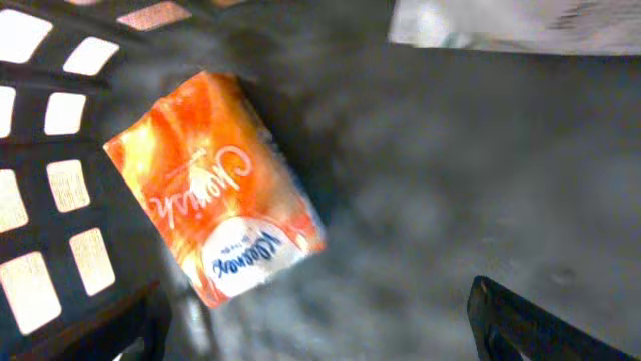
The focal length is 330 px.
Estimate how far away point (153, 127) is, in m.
0.111
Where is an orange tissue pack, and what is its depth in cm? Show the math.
Position in the image: (198, 161)
Opposite edges: (160, 99), (274, 274)
Apparent size = sqrt((274 - 160)**2 + (274 - 99)**2) = 209 px
True size ~ 7.2 cm
Depth = focal length * true size / apparent size = 330 * 7.2 / 209 = 11.4 cm
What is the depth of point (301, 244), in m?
0.111
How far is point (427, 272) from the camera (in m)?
0.130
